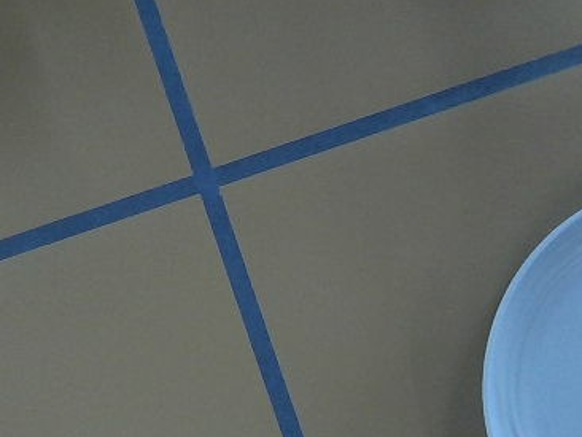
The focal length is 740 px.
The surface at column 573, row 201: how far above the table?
0.0 in
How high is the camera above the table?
14.5 in
